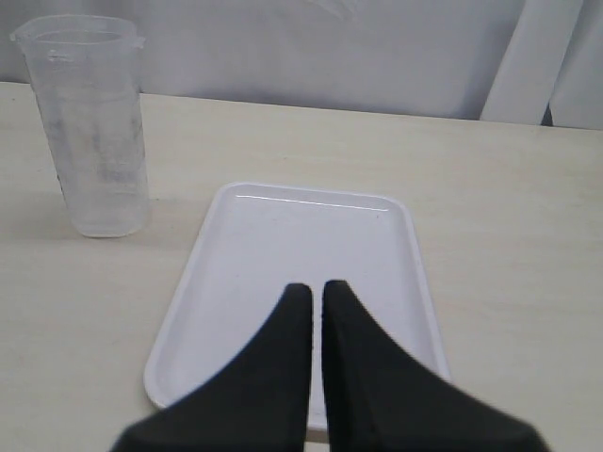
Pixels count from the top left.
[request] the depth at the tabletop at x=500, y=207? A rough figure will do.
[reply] 52 cm
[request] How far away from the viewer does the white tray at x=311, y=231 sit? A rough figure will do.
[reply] 45 cm
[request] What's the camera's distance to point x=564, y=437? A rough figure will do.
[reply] 30 cm
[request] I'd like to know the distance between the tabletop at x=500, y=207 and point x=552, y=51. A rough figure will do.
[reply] 26 cm
